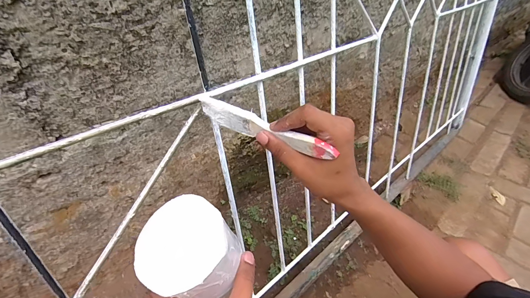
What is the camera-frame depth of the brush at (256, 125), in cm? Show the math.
Edge pixels: (201, 105), (336, 156)
Real size across the view ≈ 16.2 cm
Size in pixels = √((336 − 201)² + (156 − 105)²) = 144 px
Focal length ≈ 280 px
Depth = focal length × real size / size in pixels = 280 × 16.2 / 144 = 31.5 cm
